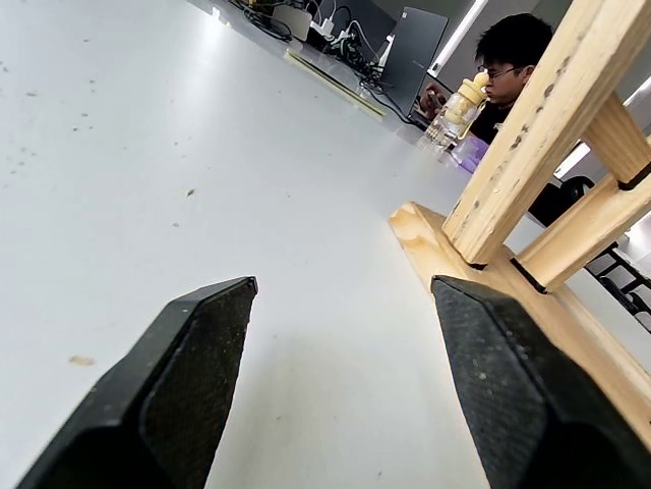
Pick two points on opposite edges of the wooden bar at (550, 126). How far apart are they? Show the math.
Real span ≈ 4.2 cm
Endpoints: (514, 105), (575, 141)
Span in pixels = √((575 - 514)² + (141 - 105)²) = 71 px
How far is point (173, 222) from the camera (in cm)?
11.9
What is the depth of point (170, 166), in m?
0.14
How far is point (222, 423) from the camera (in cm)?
7.8
